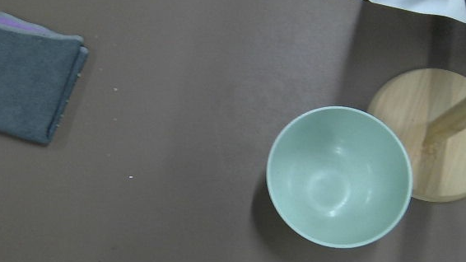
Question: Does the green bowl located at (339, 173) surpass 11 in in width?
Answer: no

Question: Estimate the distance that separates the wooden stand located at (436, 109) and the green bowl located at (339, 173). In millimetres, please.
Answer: 131 mm

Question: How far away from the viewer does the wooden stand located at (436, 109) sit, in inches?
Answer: 16 in

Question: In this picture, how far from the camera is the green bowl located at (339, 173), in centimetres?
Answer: 40 cm

